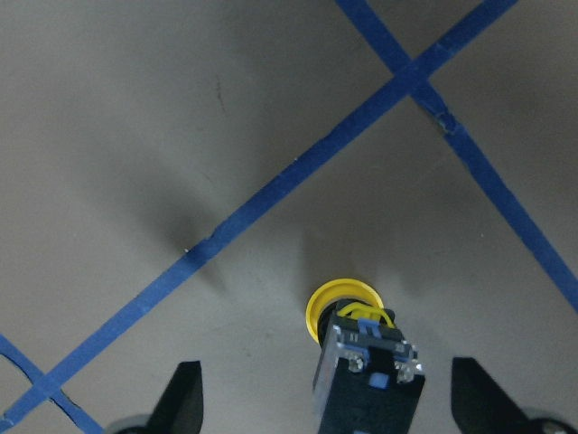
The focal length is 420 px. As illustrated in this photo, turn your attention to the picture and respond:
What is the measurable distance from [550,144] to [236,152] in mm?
140

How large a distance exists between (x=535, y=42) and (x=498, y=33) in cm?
1.6

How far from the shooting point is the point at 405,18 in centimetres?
17.7

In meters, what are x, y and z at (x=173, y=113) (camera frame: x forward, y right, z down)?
(0.189, -0.055, -0.046)

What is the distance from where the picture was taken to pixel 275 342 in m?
0.212

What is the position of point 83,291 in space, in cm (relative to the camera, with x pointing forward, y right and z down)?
(21.0, -10.6, 3.7)

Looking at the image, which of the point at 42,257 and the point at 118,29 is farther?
the point at 42,257

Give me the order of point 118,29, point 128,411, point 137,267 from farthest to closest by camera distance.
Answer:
point 128,411 → point 137,267 → point 118,29

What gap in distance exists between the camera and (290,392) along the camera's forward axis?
22.0 cm

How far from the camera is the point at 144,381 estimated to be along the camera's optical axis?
22.1 centimetres

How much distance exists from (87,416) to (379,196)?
0.643 feet

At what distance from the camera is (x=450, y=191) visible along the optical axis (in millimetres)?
193

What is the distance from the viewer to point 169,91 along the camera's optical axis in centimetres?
18.7

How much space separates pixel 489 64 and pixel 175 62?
135 millimetres

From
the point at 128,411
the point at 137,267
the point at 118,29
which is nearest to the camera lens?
the point at 118,29

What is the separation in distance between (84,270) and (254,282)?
8.4 cm

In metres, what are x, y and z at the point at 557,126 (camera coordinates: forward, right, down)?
(0.184, 0.114, -0.039)

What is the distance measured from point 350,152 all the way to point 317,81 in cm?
3.4

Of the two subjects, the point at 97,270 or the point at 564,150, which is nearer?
the point at 564,150

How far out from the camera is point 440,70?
0.181 m

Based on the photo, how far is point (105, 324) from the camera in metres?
0.214

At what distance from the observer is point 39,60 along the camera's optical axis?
0.608 ft
